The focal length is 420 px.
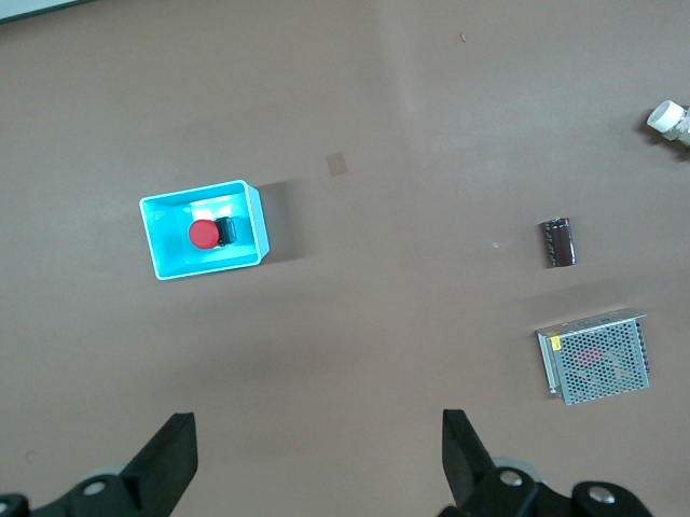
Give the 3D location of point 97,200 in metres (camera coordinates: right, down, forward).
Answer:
(-0.370, -0.092, 0.611)

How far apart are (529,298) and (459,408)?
7.44 inches

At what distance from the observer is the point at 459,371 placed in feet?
1.976

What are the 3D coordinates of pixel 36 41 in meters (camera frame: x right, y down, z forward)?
(-0.441, -0.313, 0.587)

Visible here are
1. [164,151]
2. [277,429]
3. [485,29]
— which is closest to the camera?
[485,29]

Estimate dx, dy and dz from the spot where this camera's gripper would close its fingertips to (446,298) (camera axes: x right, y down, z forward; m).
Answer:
(0.149, -0.012, 0.426)

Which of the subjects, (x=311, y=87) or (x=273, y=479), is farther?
(x=273, y=479)

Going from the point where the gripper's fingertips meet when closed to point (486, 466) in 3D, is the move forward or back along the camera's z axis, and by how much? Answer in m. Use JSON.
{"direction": "back", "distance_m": 0.051}

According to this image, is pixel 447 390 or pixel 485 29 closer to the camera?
pixel 485 29

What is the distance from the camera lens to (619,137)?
0.543m

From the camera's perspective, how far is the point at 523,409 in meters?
0.603

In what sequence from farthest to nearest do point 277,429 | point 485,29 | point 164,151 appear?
point 277,429, point 164,151, point 485,29

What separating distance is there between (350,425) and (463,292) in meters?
0.261

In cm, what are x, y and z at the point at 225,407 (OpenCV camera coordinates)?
(-18.8, 22.2, 63.9)

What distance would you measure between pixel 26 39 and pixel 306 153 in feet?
1.410

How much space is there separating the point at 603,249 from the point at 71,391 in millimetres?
823

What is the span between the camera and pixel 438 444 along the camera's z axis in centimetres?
62.0

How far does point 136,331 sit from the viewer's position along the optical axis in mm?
635

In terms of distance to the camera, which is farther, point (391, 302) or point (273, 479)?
point (273, 479)

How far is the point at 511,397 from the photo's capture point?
60.2 cm

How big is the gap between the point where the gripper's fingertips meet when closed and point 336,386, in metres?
0.472

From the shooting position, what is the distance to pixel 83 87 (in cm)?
59.1

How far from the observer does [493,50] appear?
54.0 centimetres

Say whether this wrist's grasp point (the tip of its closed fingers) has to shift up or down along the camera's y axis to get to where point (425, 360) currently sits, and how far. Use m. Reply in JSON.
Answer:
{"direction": "down", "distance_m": 0.078}

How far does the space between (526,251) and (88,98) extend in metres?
0.654

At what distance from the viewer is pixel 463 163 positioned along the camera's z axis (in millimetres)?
563

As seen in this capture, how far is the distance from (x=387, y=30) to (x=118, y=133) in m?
0.404
